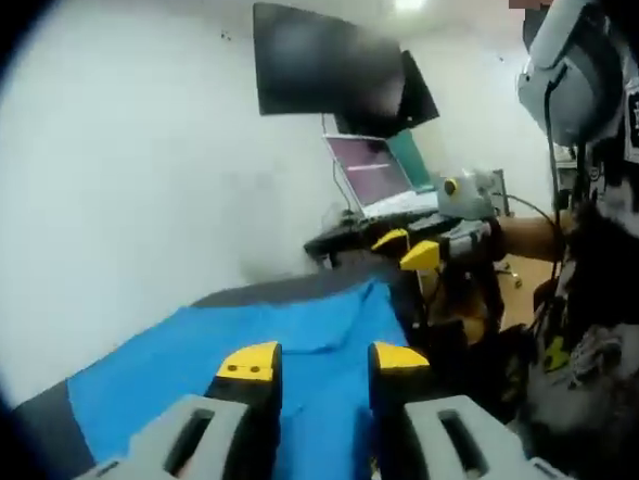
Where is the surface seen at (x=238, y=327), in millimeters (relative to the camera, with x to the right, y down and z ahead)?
(-142, 150, 360)

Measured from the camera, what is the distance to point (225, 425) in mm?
44

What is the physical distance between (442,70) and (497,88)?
0.57m

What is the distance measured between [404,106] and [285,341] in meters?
0.90

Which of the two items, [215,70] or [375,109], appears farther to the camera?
[215,70]

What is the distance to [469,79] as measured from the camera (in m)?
1.38

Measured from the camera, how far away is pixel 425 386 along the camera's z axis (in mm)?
67

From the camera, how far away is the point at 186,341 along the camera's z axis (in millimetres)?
351

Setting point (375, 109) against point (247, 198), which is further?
point (247, 198)

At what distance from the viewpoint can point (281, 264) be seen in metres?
1.20

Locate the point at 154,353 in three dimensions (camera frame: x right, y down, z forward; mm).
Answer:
(-323, 217, 319)

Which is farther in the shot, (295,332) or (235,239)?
(235,239)

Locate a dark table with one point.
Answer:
(43, 432)

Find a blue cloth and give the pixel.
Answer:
(250, 340)

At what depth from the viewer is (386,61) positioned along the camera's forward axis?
24.88 inches

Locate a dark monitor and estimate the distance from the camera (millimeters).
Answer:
[326, 74], 520 millimeters

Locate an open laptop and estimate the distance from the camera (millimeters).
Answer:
(371, 172), 643 millimeters

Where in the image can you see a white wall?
(119, 177)

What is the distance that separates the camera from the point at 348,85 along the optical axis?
57.2 cm

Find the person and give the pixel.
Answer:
(597, 253)

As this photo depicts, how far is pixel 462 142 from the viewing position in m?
1.65

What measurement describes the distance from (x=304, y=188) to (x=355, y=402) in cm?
149.0

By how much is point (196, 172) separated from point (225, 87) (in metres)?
0.62
